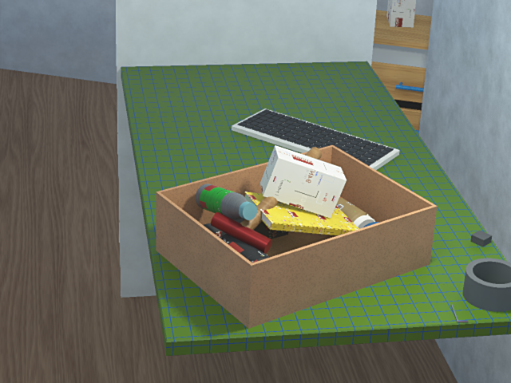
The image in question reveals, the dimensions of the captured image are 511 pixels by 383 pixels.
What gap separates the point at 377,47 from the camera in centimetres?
352.3

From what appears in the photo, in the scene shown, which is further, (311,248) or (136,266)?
(136,266)

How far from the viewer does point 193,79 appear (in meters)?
2.877

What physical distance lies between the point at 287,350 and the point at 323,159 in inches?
36.35

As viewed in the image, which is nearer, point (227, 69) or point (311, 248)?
point (311, 248)

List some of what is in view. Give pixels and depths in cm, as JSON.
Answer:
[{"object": "bottle", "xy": [224, 203], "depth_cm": 200.3}, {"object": "book", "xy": [302, 219], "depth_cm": 203.7}]

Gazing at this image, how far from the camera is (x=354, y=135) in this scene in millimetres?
2608

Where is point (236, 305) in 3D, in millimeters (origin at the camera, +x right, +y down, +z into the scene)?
(-31, 188, 1909)

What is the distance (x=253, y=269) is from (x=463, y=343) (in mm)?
1196

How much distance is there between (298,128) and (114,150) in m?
1.636

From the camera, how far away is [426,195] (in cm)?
235.3

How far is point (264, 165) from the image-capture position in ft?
7.137

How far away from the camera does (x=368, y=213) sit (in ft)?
7.255

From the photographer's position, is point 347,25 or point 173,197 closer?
point 173,197

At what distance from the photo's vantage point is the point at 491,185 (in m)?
2.656

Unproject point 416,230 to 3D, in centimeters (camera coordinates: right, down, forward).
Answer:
(28.4, 7.0, 204.3)

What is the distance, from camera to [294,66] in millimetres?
2983

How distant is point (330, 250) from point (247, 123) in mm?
732
